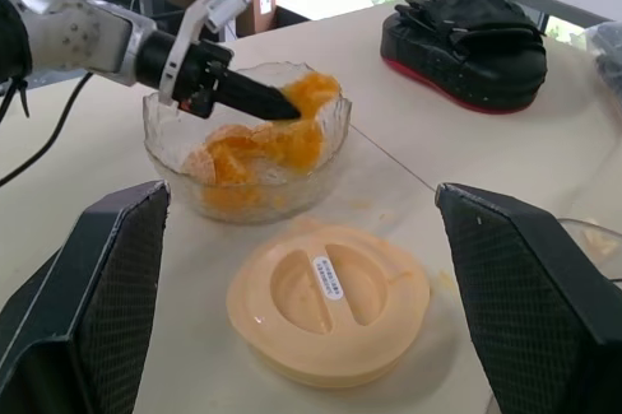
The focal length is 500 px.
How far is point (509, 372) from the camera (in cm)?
7.5
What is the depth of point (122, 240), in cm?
7.5
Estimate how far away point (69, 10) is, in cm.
34.4
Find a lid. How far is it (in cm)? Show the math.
Position in the image: (326, 299)
Edges: (245, 263), (408, 345)
Apparent span = √((408 - 245)² + (345 - 263)²) = 182 px
Physical span ≈ 12.3 cm
Distance from the camera = focal length · physical span / apparent span = 500 · 12.3 / 182 = 33.8 cm
